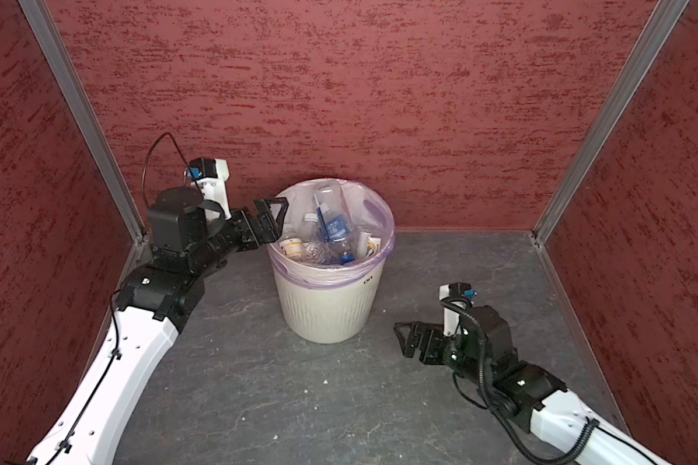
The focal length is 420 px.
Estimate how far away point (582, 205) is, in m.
1.093
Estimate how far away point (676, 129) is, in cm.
80.2
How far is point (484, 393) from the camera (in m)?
0.596
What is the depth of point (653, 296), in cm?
86.3
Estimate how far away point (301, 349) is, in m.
0.999
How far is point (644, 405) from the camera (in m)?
0.883
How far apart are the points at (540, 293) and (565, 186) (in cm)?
29.0
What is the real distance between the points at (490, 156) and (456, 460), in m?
0.723
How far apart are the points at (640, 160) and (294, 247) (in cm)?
76.0
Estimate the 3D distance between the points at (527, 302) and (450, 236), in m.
0.282
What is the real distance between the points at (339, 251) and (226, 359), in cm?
36.9
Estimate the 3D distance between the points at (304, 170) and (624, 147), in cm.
73.8
